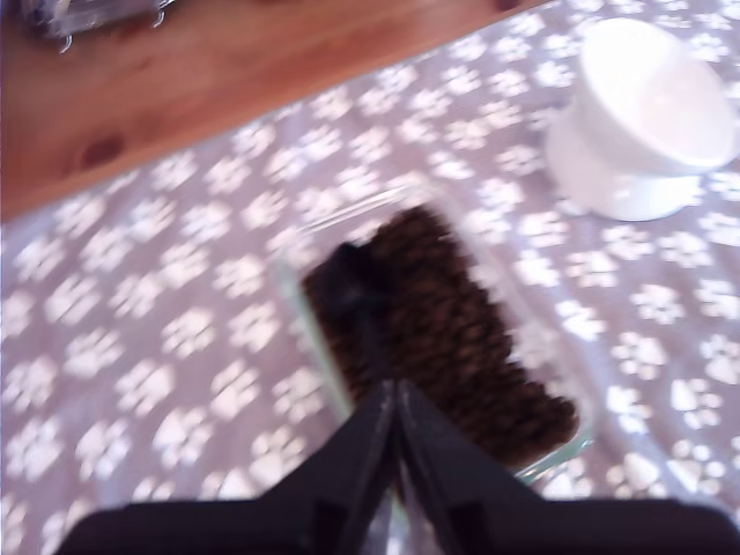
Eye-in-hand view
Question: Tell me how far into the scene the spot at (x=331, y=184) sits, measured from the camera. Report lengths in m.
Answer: 0.414 meters

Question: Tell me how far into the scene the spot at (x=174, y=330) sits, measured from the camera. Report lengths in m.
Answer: 0.353 meters

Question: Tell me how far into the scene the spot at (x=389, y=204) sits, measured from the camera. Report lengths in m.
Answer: 0.405 meters

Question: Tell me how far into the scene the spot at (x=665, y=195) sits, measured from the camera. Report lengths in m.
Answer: 0.382 meters

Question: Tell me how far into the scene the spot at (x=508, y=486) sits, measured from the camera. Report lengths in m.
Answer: 0.082 meters

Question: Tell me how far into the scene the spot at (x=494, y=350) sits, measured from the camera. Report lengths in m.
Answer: 0.306 meters

